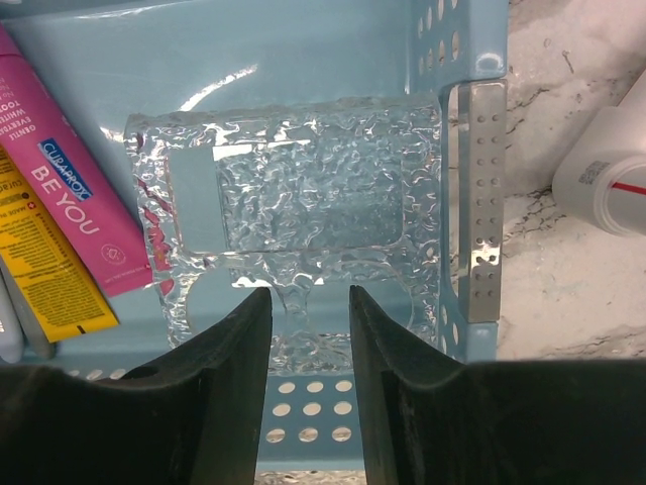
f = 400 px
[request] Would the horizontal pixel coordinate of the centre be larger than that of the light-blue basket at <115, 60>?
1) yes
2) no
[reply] 1
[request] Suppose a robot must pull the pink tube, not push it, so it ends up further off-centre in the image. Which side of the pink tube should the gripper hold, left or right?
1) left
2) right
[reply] 1
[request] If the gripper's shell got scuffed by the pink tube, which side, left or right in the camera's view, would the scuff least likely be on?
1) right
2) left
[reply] 1
